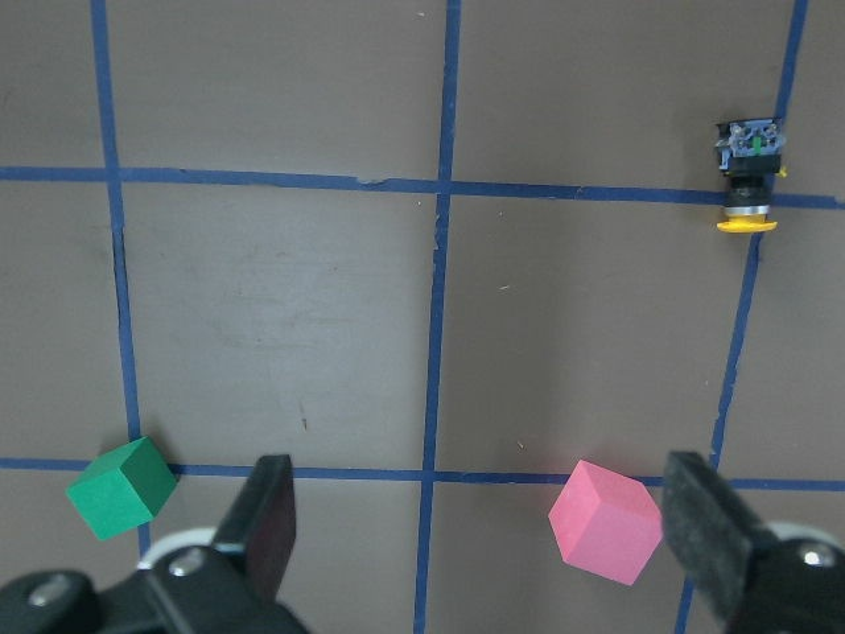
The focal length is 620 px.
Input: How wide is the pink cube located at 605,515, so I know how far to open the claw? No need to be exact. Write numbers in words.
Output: Eight centimetres.
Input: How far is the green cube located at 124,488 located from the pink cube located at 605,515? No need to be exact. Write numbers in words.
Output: Thirty-five centimetres.
